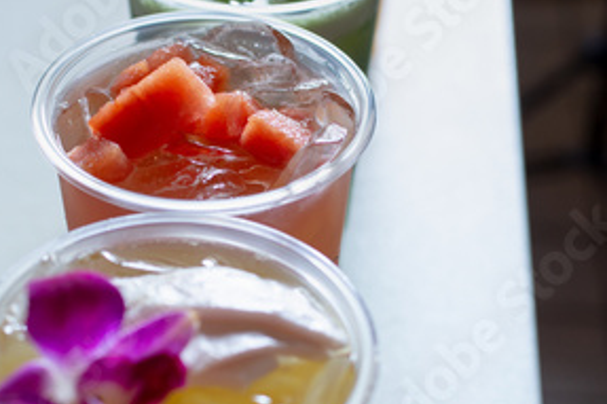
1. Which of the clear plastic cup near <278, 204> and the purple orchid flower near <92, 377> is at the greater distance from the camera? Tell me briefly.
Probably the clear plastic cup.
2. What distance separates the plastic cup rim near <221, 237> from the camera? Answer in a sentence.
Its depth is about 20.3 in.
